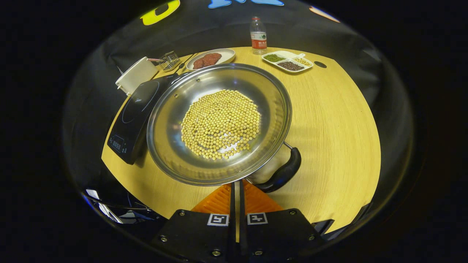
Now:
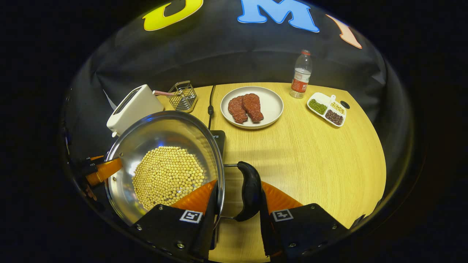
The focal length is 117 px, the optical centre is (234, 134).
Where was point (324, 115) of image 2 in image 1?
[276, 63]
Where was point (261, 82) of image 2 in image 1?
[232, 47]
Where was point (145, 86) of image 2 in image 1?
[144, 57]
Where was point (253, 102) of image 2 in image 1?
[212, 57]
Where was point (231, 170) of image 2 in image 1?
[176, 100]
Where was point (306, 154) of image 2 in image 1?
hidden
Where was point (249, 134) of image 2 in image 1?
hidden
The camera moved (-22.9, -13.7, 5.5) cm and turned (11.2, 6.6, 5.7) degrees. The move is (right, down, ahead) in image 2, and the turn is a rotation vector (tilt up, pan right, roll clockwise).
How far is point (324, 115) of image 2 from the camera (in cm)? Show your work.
In image 1: (276, 63)
Lens distortion: too large to triangulate
Depth: about 30.7 cm
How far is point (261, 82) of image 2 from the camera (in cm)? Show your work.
In image 1: (232, 47)
Lens distortion: too large to triangulate
Depth: about 48.3 cm
